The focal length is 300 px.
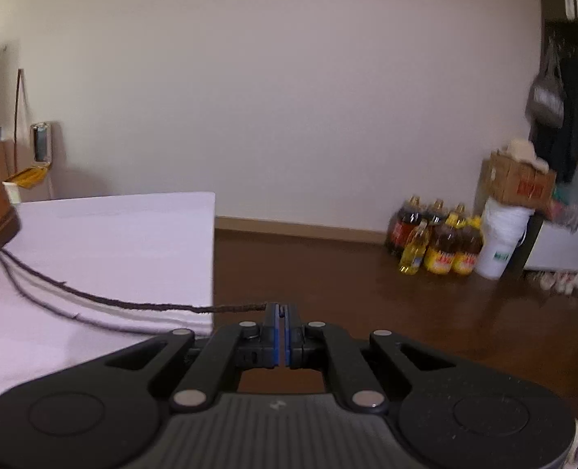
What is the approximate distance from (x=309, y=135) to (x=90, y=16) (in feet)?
4.562

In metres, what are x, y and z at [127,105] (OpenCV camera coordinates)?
(-0.825, -0.670, 1.286)

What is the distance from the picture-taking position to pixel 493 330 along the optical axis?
3.385ft

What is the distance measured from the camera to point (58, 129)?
1.300 metres

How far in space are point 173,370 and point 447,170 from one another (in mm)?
1664

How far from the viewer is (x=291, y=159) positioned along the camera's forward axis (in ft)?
4.715

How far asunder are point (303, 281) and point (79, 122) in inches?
58.63

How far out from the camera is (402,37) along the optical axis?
3.696ft

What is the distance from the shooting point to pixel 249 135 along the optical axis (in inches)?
54.48

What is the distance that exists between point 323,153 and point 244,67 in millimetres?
564

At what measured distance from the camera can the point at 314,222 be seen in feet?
5.224

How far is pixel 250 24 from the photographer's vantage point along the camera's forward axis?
1123 mm

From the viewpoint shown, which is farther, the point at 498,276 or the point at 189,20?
the point at 498,276

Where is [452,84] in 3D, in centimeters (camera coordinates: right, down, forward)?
(82.6, -75.8, 121.7)

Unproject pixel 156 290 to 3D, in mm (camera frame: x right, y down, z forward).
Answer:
(-110, 46, 230)

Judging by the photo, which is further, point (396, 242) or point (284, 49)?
point (396, 242)

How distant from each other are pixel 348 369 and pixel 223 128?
1.446 meters

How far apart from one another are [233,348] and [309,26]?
56.69 inches

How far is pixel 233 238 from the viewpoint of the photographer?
154.8 centimetres

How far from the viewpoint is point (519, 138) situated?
4.298ft

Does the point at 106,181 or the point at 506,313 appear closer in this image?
the point at 506,313
